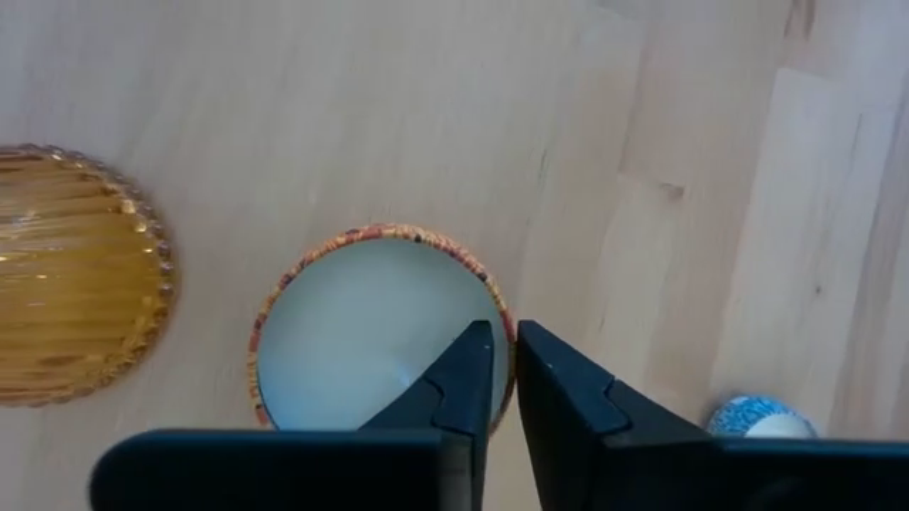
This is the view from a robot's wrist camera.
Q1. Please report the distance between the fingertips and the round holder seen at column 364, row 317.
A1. 33 mm.

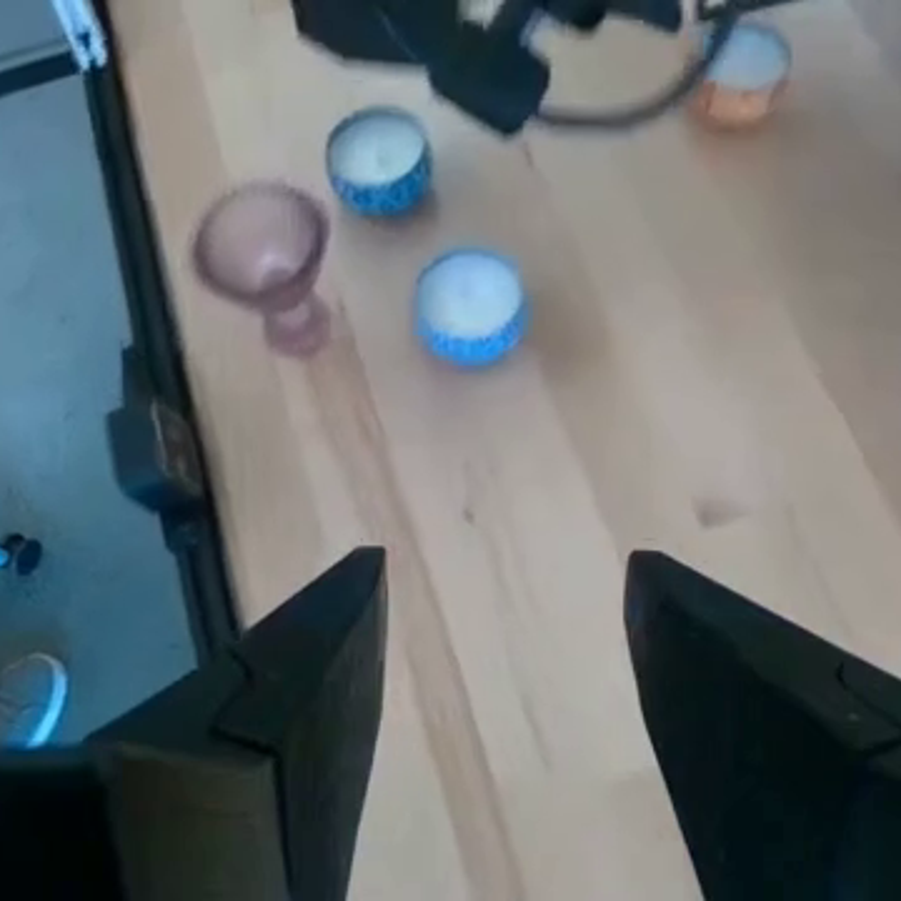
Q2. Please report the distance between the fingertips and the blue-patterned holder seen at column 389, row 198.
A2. 401 mm.

